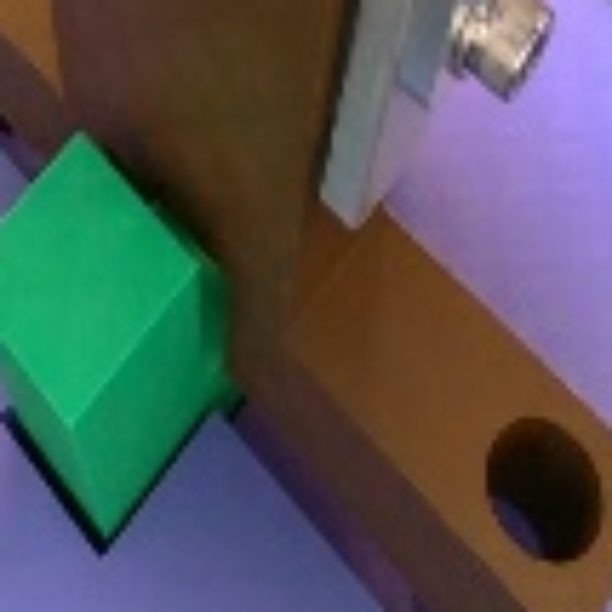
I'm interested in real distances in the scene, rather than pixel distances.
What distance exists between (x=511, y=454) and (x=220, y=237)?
0.216 feet

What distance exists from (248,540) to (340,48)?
0.316 feet

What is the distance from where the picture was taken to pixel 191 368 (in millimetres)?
181

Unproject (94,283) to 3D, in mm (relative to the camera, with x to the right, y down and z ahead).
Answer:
(-36, -3, 150)

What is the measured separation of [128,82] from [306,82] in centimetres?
5.1

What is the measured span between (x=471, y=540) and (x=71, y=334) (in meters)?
0.074

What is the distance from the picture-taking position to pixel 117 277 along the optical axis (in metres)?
0.151

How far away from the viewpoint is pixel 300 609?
0.624 ft

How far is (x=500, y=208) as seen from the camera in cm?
22.3

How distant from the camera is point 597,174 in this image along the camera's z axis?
0.228 meters

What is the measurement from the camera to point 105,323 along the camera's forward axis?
14.8 cm

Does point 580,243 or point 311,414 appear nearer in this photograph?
point 311,414

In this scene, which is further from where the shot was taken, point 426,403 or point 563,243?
point 563,243

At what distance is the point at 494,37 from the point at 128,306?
69mm

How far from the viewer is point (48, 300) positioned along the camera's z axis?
148mm

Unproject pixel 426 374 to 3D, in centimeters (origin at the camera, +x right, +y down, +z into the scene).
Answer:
(2.2, 0.9, 17.5)

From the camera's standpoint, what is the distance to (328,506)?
21.5cm

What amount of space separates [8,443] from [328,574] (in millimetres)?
72

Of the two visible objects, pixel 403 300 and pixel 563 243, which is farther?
pixel 563 243

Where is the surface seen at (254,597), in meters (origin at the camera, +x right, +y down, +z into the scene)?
(-0.011, 0.045, 0.190)

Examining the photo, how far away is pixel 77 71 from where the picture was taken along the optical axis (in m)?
0.177
